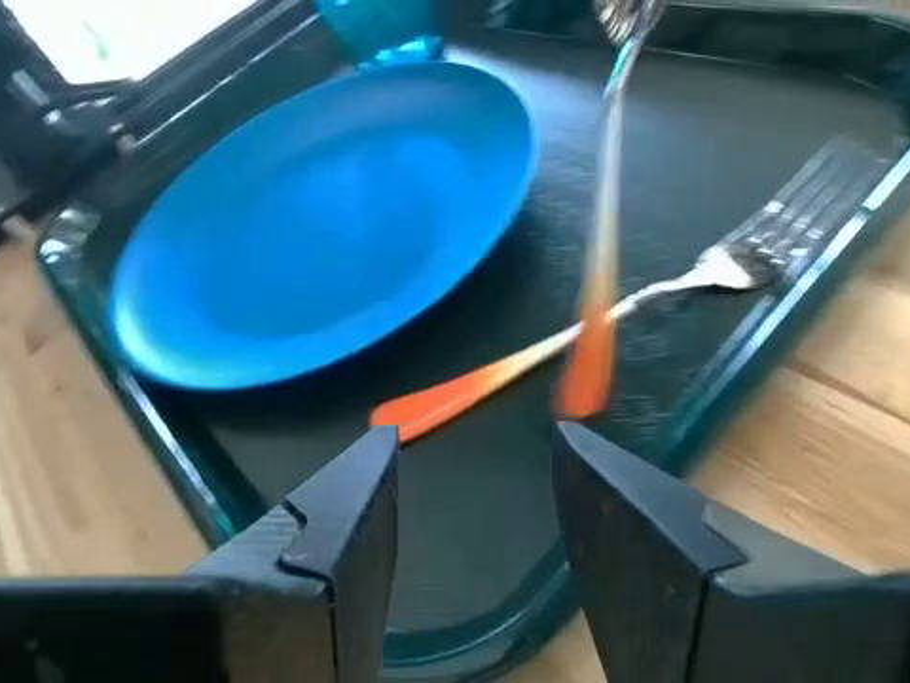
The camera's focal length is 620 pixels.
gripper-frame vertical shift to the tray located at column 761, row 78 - up 73 mm
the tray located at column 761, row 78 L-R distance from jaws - right 157 mm
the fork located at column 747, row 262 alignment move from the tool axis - right 115 mm and up 2 mm
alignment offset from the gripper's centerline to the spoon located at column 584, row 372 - right 50 mm and down 36 mm
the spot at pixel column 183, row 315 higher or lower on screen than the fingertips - higher
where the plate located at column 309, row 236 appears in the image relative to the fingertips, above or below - above
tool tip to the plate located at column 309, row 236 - 258 mm
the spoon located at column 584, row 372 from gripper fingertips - 133 mm
